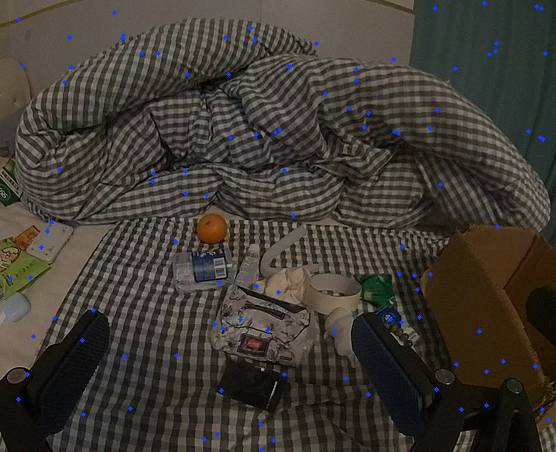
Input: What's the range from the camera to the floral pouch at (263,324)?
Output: 0.363 meters
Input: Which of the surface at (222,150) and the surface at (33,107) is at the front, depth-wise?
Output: the surface at (33,107)
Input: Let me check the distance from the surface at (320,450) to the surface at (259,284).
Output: 0.247 meters
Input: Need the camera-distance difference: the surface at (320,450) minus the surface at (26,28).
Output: -0.585 meters
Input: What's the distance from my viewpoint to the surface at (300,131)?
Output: 0.481 meters
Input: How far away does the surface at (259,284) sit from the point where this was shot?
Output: 0.424 meters
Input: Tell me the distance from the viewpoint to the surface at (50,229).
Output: 0.464 meters
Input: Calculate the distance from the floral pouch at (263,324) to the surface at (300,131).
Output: 0.311 meters
